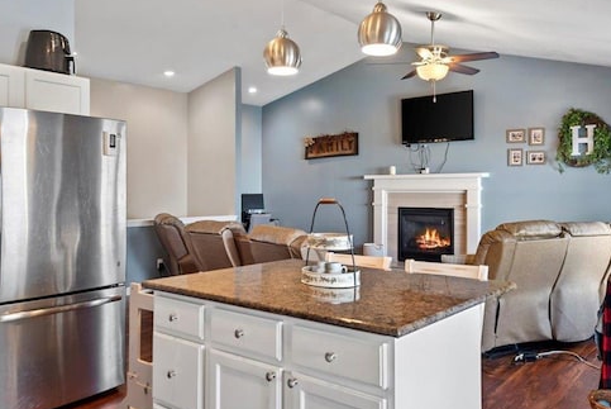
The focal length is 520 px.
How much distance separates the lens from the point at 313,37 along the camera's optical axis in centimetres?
699

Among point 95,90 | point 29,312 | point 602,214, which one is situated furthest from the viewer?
point 95,90

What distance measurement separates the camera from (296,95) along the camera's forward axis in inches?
355

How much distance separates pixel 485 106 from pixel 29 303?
5.81 m

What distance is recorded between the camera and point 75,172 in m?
3.16

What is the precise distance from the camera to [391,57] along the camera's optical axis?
25.2 feet

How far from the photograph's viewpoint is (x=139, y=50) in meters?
6.50

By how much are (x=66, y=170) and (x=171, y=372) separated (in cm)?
159

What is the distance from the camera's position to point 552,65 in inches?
246

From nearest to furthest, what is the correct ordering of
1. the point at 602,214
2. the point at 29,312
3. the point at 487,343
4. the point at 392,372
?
the point at 392,372
the point at 29,312
the point at 487,343
the point at 602,214

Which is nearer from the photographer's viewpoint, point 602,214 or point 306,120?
point 602,214

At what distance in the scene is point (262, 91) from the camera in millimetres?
8703

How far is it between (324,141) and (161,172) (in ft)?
8.58

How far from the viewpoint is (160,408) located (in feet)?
7.11

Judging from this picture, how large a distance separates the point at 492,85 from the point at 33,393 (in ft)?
19.9

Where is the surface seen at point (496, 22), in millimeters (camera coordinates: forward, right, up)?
(4625, 1738, 1658)

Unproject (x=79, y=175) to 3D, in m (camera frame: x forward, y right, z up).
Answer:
(3.17, -1.34, 0.17)

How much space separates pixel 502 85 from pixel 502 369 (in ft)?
13.9

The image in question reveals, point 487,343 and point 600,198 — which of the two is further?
point 600,198

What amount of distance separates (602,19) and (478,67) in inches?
132

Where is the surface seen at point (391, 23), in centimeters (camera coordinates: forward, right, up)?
(219, 37, 77)

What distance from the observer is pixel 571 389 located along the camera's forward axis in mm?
3242

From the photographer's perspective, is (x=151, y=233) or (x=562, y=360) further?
(x=151, y=233)
